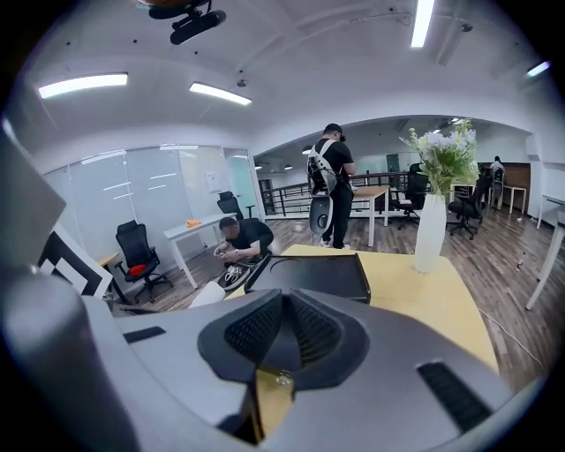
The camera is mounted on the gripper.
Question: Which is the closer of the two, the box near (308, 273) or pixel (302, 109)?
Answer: box near (308, 273)

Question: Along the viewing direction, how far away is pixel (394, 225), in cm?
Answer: 202.8

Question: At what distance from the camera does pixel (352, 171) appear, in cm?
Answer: 114.2

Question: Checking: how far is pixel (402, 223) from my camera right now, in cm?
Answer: 201.7

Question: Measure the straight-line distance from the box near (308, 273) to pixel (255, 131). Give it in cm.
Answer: 429.5

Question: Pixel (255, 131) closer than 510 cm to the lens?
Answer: yep

